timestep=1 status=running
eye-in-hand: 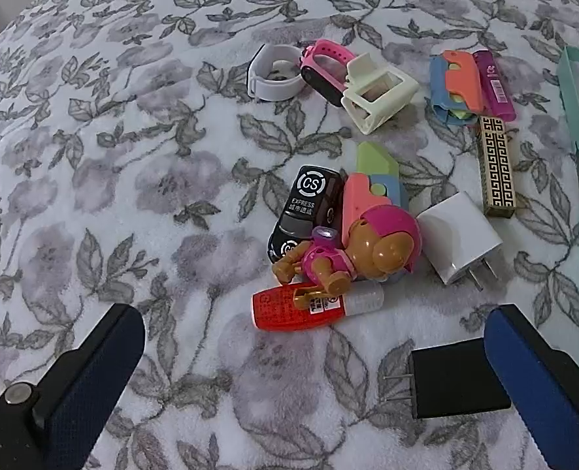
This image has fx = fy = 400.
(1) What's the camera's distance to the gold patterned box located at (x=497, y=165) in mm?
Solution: 248 millimetres
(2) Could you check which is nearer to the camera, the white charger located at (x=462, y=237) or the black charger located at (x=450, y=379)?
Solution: the black charger
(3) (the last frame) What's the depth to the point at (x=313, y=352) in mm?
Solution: 229 millimetres
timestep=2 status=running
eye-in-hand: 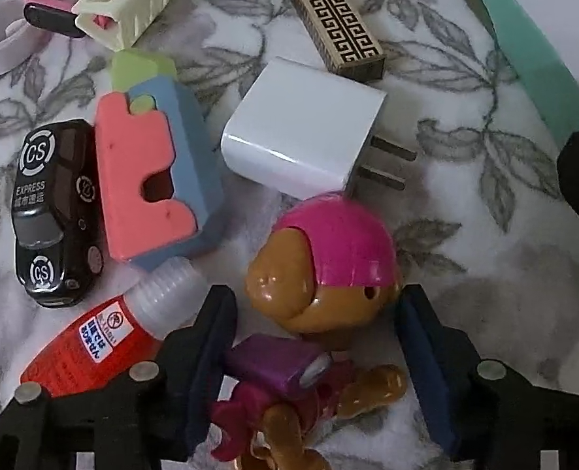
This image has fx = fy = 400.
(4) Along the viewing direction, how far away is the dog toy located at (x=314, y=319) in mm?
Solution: 96 millimetres
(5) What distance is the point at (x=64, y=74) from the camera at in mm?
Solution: 172 millimetres
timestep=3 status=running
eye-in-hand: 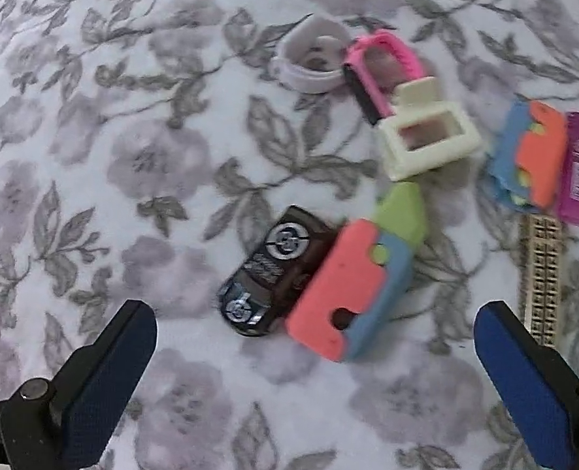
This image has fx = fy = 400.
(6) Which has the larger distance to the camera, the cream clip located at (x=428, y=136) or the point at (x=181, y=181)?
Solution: the point at (x=181, y=181)
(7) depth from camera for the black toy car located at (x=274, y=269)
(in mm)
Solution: 193 millimetres
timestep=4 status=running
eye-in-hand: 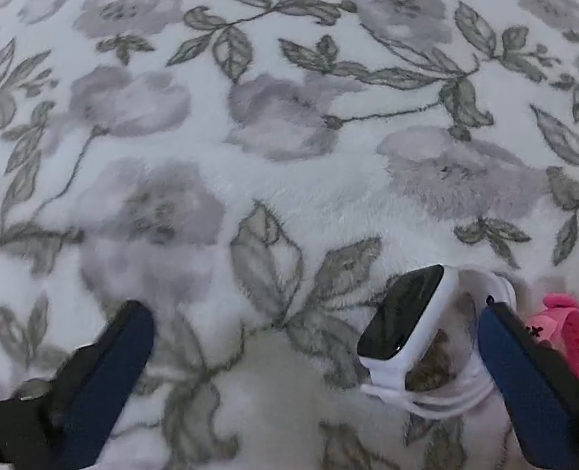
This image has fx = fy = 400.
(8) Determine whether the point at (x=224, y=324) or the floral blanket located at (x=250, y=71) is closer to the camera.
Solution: the point at (x=224, y=324)
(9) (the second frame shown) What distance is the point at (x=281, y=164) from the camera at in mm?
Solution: 117 millimetres
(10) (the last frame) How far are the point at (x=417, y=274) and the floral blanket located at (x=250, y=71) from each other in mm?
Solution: 124 millimetres
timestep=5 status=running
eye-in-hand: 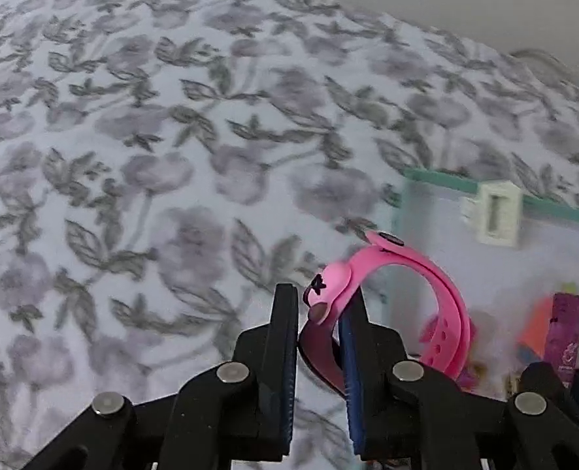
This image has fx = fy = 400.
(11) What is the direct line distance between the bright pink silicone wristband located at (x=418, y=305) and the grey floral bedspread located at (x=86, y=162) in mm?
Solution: 325 millimetres
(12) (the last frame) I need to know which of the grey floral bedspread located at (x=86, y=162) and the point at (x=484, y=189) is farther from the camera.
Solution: the grey floral bedspread located at (x=86, y=162)
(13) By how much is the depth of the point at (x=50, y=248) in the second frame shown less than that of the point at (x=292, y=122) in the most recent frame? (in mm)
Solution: 252 millimetres
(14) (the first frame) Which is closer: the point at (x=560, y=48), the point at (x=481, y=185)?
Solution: the point at (x=481, y=185)
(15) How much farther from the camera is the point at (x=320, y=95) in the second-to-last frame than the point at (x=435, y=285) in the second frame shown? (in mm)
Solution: 55 millimetres
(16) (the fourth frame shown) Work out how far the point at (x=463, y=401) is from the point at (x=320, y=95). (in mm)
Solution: 144 millimetres
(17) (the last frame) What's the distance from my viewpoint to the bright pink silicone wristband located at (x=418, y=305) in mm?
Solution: 300 millimetres
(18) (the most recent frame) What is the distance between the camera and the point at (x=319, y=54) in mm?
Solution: 419 millimetres
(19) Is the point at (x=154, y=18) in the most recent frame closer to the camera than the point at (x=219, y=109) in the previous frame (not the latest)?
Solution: nope
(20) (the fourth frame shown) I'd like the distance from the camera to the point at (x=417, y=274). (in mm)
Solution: 133 millimetres
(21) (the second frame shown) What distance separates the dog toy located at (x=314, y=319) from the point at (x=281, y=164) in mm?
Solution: 47 millimetres
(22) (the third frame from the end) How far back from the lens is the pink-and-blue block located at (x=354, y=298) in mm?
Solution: 191 millimetres
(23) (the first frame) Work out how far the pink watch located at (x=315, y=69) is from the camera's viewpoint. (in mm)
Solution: 293 millimetres
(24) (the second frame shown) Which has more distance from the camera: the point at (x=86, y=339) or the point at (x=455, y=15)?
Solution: the point at (x=455, y=15)
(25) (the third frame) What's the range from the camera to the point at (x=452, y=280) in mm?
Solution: 206 millimetres
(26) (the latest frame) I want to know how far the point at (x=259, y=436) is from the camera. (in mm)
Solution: 68 millimetres
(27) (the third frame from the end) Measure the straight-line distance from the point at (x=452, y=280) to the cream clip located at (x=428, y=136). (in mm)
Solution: 80 millimetres
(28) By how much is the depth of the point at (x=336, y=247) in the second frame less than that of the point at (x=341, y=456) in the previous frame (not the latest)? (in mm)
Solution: 29 millimetres
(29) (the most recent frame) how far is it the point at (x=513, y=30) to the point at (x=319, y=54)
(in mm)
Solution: 282 millimetres
